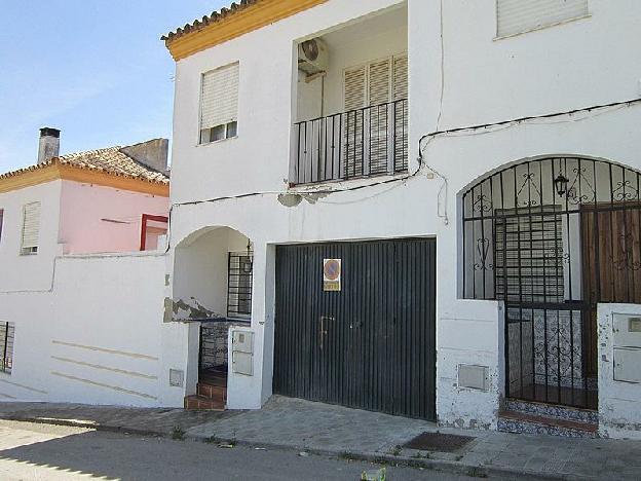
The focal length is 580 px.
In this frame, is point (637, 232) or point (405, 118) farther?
point (405, 118)

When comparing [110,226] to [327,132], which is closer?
[327,132]

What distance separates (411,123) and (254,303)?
3.57 metres

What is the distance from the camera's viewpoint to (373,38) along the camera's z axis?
9.53 metres

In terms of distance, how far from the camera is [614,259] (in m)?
7.13

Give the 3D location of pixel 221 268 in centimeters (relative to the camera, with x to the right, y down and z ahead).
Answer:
(-185, 53, 1081)

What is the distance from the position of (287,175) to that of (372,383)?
330 centimetres

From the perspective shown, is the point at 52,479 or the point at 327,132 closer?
the point at 52,479

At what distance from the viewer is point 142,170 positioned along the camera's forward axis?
1616 centimetres

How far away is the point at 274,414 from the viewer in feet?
26.5

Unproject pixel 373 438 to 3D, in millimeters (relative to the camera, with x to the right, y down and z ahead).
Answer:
(602, 2251, 6578)

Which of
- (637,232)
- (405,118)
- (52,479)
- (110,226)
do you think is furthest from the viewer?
(110,226)

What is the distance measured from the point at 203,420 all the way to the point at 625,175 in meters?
6.45

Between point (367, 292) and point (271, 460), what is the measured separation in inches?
103

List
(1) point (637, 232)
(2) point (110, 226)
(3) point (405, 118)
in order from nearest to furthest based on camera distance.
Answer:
(1) point (637, 232), (3) point (405, 118), (2) point (110, 226)

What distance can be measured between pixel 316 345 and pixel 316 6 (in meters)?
5.01

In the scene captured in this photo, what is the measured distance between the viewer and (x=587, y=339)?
7.25 meters

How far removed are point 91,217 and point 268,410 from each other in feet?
26.4

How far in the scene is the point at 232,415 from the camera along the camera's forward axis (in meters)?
8.38

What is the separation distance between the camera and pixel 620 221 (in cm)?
713

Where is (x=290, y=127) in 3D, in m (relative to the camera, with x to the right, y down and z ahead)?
(-0.46, -1.71, 8.77)

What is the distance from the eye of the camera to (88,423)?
8941 mm

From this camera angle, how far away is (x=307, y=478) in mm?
5512
